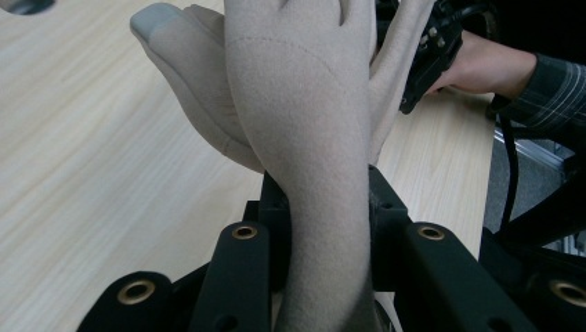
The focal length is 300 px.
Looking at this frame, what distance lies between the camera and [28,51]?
0.894ft

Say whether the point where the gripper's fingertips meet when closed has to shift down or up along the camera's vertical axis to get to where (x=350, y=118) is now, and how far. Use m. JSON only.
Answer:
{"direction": "up", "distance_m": 0.021}

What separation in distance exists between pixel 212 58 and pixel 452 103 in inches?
14.00

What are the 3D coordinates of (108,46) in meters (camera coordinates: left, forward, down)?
(0.183, 0.295, -0.119)

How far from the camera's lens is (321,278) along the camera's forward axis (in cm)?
7.3

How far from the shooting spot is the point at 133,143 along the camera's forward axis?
26.0cm

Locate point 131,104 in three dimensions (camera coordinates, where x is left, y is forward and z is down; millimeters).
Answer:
(149, 275, -57)

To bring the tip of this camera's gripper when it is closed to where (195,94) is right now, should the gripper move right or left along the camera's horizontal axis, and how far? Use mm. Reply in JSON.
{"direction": "left", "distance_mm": 45}

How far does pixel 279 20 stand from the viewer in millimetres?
87

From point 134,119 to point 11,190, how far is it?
10.2cm

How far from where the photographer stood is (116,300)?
55 millimetres

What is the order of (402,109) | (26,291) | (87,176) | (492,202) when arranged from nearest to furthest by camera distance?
(26,291), (87,176), (402,109), (492,202)

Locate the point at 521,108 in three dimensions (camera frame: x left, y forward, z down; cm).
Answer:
(-25.3, 33.0, -6.4)

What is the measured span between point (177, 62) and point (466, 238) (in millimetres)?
306

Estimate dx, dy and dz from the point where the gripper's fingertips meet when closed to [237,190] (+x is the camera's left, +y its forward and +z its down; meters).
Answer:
(0.059, 0.151, 0.014)

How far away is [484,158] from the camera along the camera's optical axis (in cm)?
35.0

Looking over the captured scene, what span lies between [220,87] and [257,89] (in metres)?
0.03

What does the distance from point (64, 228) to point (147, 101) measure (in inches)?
4.99

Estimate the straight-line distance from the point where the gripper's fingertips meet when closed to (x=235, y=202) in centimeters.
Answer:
15.9

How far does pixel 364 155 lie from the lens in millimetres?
85

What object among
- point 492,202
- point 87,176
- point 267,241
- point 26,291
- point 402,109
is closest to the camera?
point 267,241

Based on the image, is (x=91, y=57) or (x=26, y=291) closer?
(x=26, y=291)

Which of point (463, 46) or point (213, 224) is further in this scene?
point (463, 46)

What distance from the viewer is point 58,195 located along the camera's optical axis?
22.8 centimetres

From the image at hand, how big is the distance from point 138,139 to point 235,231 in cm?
22.9

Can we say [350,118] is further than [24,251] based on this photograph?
No

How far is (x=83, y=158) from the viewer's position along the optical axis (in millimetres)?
245
